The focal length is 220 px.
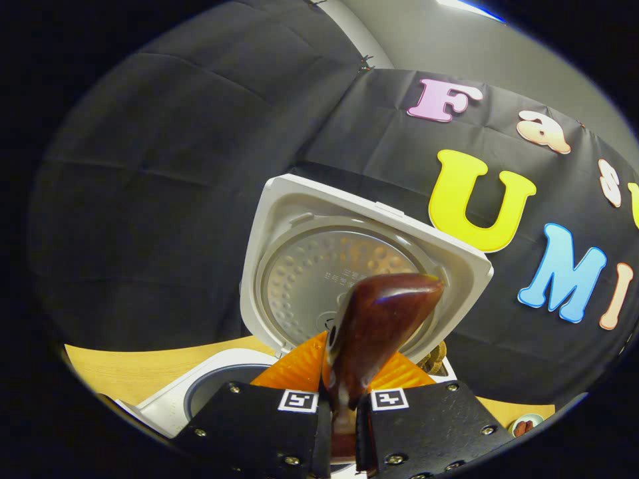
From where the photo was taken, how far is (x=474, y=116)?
1.609 feet

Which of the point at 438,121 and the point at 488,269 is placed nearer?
the point at 488,269

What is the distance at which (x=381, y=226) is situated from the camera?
0.519 feet

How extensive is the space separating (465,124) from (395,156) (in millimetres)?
313

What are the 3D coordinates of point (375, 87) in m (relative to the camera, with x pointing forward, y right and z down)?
(0.650, 0.206, -0.725)

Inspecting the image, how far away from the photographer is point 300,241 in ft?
0.57

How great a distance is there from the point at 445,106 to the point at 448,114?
5.4 cm

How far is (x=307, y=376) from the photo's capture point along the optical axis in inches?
3.18

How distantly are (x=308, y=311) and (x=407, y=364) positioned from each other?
0.376 feet

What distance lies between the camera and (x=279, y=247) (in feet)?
0.59

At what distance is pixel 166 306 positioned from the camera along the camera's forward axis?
2.495ft

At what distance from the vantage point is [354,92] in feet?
2.21

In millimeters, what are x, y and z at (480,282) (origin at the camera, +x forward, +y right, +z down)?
(141, 136, 41)

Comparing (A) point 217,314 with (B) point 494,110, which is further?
(A) point 217,314

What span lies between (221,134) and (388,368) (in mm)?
884

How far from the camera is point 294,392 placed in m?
0.06

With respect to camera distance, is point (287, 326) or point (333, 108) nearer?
point (287, 326)
